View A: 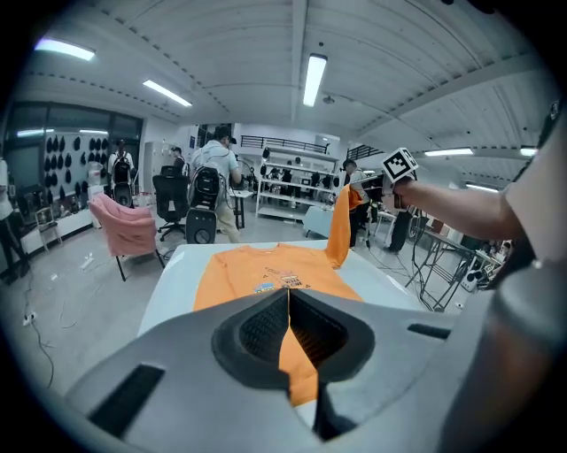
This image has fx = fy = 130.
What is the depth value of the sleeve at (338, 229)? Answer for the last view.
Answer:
1.5 ft.
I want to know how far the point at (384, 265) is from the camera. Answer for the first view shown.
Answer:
6.6 ft.
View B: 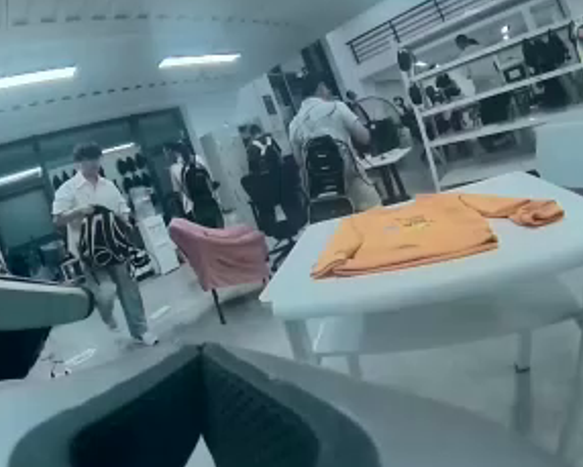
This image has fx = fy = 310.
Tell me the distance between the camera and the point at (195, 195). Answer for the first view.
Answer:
3.7 ft.
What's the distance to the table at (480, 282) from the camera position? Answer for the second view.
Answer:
1.9 ft.
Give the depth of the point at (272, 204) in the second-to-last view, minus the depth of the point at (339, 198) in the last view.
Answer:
7.7 ft.
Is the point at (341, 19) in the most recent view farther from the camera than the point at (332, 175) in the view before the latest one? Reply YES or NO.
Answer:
YES.
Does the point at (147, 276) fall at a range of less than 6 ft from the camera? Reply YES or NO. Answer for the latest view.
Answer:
NO.
